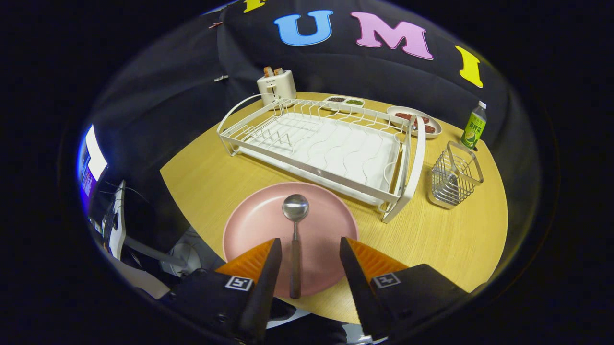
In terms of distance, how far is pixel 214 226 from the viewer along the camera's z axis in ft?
0.804

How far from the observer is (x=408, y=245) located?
183 millimetres

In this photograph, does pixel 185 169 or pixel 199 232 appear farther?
pixel 185 169

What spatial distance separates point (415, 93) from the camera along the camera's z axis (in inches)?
19.12

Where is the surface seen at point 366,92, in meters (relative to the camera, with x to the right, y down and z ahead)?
(0.263, -0.466, 0.603)

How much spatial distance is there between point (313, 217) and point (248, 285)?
0.179m

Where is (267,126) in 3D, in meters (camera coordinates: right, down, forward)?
(-0.136, -0.188, 0.453)

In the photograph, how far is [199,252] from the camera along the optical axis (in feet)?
3.004

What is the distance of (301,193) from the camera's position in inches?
10.09

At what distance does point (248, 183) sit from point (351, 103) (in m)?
0.496

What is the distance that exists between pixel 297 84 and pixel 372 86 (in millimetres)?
407

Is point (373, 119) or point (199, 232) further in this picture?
point (373, 119)

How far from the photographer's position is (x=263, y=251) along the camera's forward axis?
0.383 feet

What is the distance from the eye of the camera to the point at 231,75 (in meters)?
0.713

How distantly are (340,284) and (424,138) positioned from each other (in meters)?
0.249

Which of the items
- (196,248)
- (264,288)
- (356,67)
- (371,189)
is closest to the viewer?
(264,288)

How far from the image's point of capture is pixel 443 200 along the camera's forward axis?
8.02 inches
